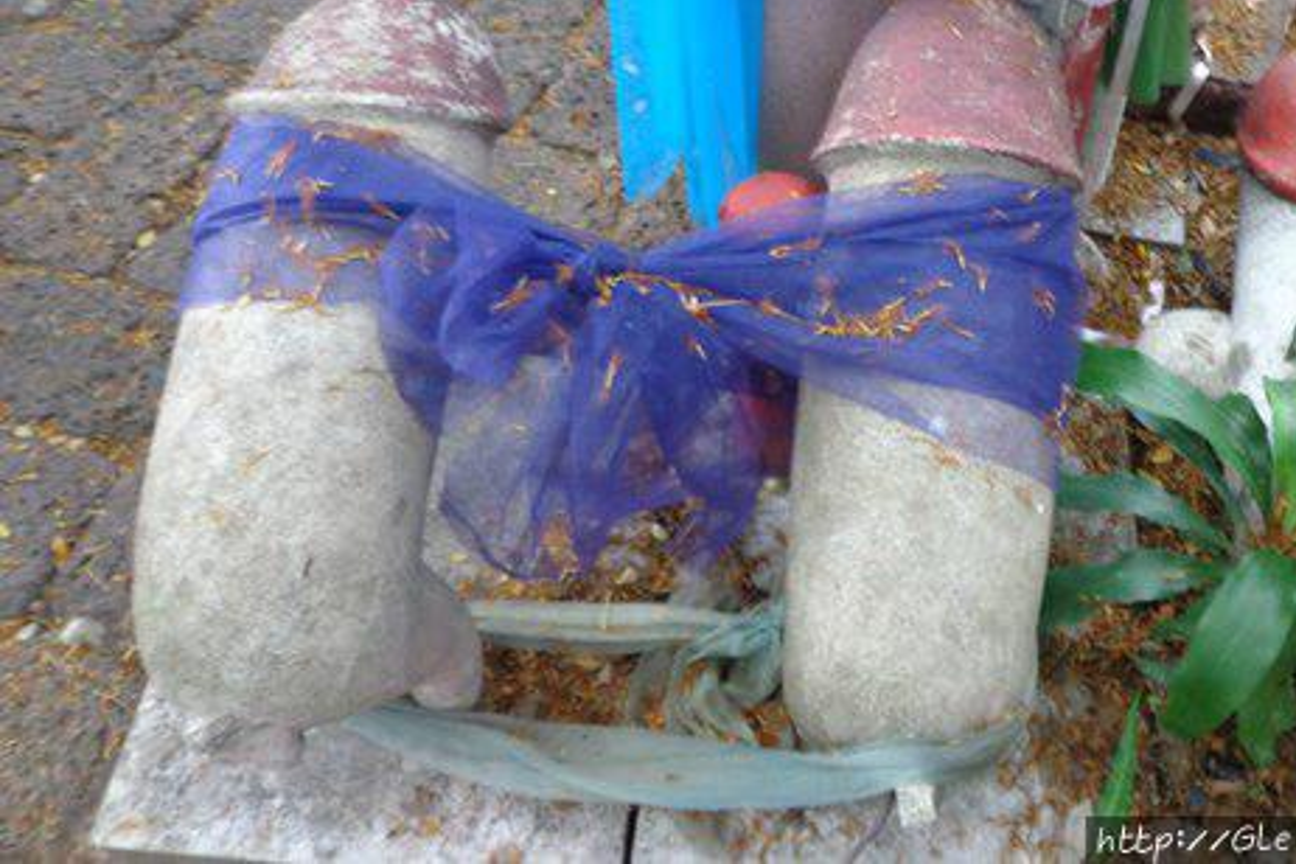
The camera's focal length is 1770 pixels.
* **line length the blue silk cloth at 646,329 to the stone phallic sculpture at 890,486:** 169 millimeters
* **depth at the stone phallic sculpture at 890,486:** 1008 millimeters
* **the surface at 952,590 vs the surface at 88,436 nearer:** The surface at 952,590
* **range the surface at 402,108 to the surface at 298,217:** 99 millimeters
* **viewer distance to the blue silk cloth at 646,329:** 1036 millimeters
